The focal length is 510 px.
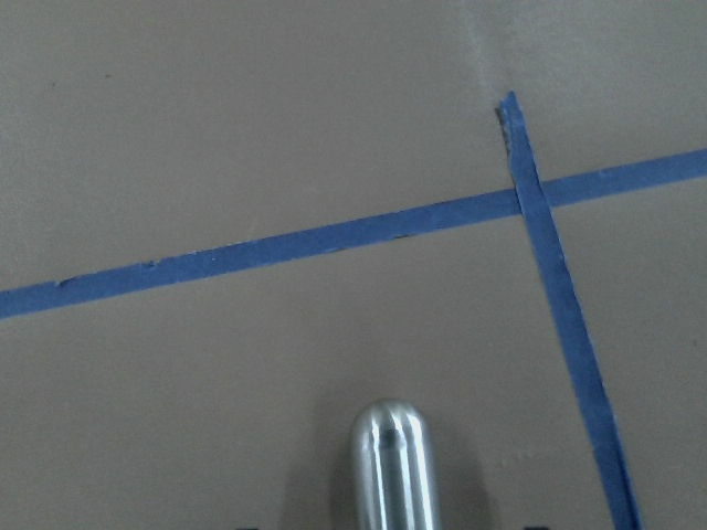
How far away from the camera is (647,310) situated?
17.1cm

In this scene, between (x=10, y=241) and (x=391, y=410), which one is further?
(x=10, y=241)

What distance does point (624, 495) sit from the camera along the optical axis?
0.158 m

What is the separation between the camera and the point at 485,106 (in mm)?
190

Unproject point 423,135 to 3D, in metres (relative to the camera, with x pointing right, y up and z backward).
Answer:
(0.025, 0.049, -0.188)

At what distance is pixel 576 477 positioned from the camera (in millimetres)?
160

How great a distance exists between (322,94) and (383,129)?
0.027 metres

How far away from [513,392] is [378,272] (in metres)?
0.059

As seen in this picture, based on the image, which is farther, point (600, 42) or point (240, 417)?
point (600, 42)

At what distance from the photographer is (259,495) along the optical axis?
0.162 metres

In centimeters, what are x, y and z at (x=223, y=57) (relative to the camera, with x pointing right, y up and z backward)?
(-5.0, 8.1, -19.8)

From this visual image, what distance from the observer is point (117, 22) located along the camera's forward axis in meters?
0.204

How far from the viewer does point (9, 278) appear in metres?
0.181

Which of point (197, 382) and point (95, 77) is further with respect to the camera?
point (95, 77)

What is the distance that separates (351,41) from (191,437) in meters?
0.155

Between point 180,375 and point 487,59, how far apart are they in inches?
6.29

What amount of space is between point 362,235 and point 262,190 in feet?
0.132

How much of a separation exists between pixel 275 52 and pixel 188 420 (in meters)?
0.138

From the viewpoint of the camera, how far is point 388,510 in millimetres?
151

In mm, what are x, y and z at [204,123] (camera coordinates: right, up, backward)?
(-56, 54, -192)

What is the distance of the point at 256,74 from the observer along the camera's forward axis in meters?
0.196
